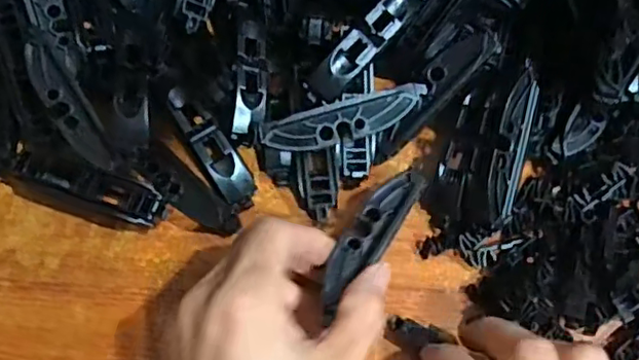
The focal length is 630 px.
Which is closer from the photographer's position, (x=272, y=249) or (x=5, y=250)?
(x=272, y=249)

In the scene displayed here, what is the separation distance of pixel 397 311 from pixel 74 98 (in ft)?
0.61

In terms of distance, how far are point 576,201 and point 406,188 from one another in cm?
8.3

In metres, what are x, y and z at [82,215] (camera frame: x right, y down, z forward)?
(-0.116, 0.017, 0.313)

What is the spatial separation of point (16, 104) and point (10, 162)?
3.2cm

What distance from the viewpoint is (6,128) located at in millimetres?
316

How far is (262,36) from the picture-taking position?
31.8 cm

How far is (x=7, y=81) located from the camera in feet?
1.05

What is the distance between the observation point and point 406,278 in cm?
29.4

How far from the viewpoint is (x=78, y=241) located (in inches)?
12.14

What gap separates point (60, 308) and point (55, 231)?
3.7cm

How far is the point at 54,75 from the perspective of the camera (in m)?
0.31

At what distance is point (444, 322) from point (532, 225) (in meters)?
0.06

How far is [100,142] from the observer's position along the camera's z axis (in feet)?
1.01

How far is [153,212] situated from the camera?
29.4 cm

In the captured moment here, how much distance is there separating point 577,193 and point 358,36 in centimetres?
12.7

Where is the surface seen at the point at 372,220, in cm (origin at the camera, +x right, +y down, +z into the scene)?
(2.4, 1.8, 27.5)

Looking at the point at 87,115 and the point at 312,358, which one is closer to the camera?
the point at 312,358

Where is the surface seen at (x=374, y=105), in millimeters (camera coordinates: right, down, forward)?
(26, -35, 289)

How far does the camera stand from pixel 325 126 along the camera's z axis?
28.6 centimetres

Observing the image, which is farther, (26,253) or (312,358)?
(26,253)
